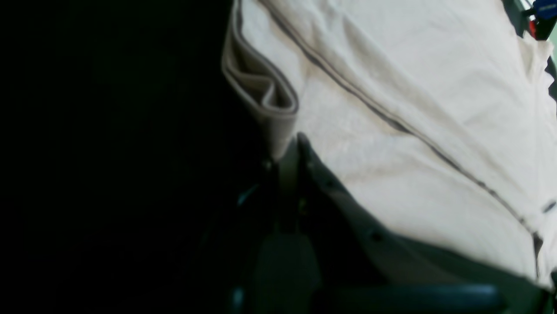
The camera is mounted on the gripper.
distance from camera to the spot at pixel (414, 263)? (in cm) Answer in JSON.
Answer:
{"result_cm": 5.8}
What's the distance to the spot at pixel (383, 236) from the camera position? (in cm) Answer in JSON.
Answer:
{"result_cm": 6.5}
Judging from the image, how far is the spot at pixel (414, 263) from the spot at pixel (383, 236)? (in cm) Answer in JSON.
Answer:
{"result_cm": 1.0}
